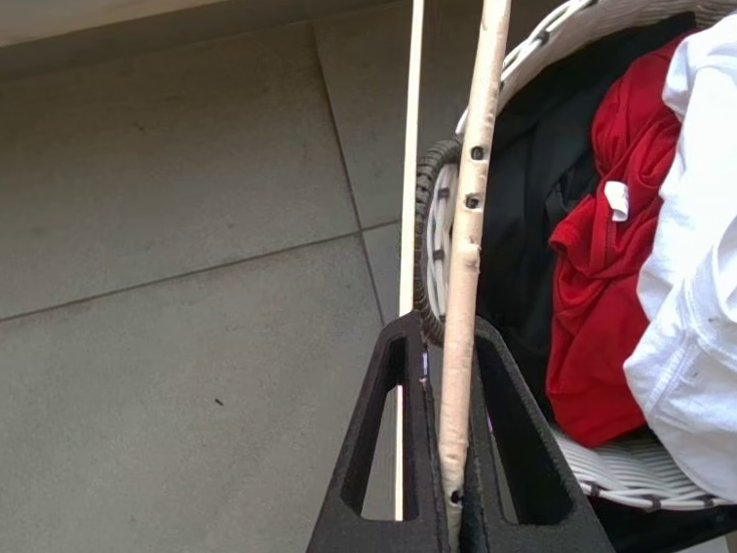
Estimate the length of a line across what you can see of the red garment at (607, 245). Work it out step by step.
True size ≈ 26.0 cm
Edge pixels: (583, 444), (629, 68)
Size in the image = √((629 − 583)² + (444 − 68)²) = 379 px
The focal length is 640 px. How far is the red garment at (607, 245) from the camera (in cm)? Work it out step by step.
Distance = focal length × true size ÷ size in the image = 640 × 26.0 ÷ 379 = 43.9 cm
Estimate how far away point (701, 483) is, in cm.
40.9
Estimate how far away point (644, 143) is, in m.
0.404
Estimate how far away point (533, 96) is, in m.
0.450
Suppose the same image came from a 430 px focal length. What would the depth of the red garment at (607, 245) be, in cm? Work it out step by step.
Distance = focal length × true size ÷ size in the image = 430 × 26.0 ÷ 379 = 29.5 cm
